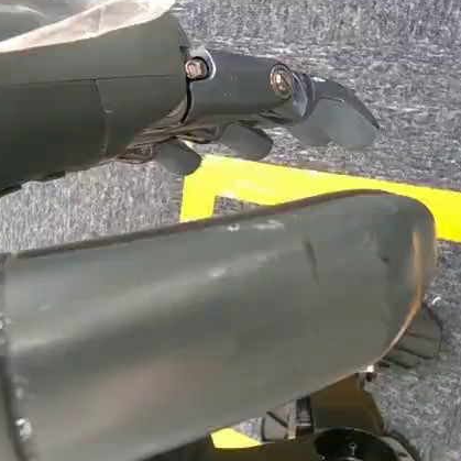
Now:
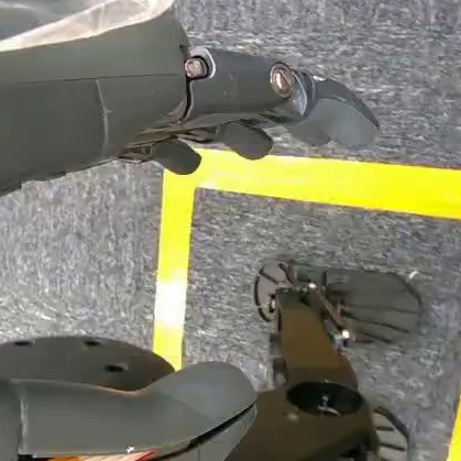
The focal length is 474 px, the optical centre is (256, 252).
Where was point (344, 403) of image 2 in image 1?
[375, 456]
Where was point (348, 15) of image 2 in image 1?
[384, 30]
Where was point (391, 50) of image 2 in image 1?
[427, 68]
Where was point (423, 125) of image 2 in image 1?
[455, 149]
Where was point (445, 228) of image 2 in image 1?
out of view
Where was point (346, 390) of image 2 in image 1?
[375, 440]
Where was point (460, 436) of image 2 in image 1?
out of view
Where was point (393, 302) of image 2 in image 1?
[412, 326]
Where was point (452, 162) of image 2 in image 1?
out of view
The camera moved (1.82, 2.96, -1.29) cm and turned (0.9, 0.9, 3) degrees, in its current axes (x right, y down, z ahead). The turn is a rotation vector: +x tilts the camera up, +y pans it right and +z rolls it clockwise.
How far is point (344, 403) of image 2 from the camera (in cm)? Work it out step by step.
Same point in image 1: (375, 456)
Lens distortion: small
Corrected for the turn = (375, 456) rotated by (-0.9, -0.9, -3) degrees = (379, 458)
Parallax in y = 458 − 403 = 55 px
Pixels from centre = 458 − 252 = 206 px
Depth = (focal length × move down − pixels from centre × move ahead) / parallax = (474 × 2.96 − 206 × (-1.29)) / 55 = (1403.04 − (-265.74)) / 55 = 1668.78 / 55 = 30.3 cm
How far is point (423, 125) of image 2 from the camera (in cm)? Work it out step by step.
Same point in image 1: (455, 149)
Lens distortion: small
Corrected for the turn = (455, 149) rotated by (-0.9, -0.9, -3) degrees = (440, 147)
Parallax in y = 147 − 125 = 22 px
Pixels from centre = 147 − 252 = -105 px
Depth = (focal length × move down − pixels from centre × move ahead) / parallax = (474 × 2.96 − (-105) × (-1.29)) / 22 = (1403.04 − 135.45) / 22 = 1267.59 / 22 = 57.6 cm
